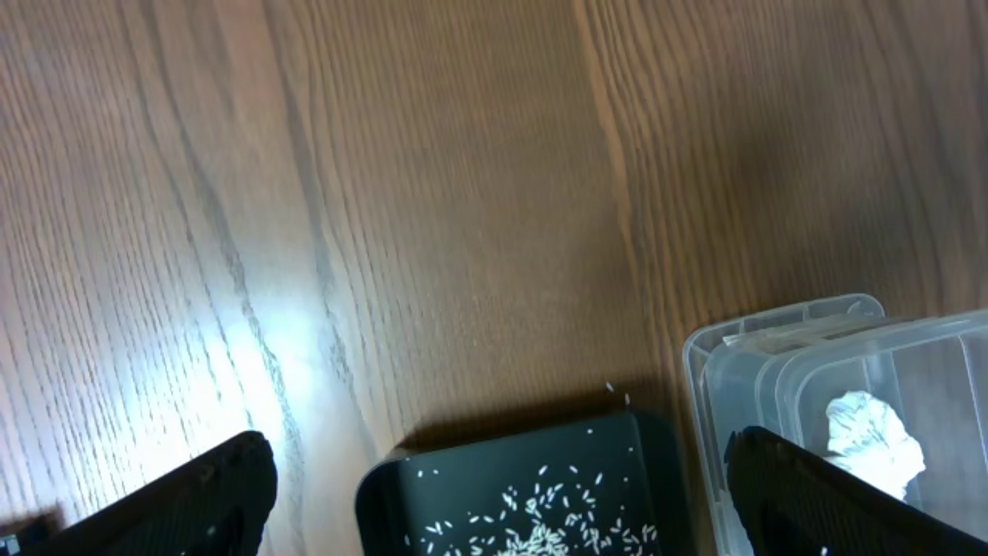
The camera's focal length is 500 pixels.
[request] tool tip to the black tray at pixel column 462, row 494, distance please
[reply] 24.9 cm.
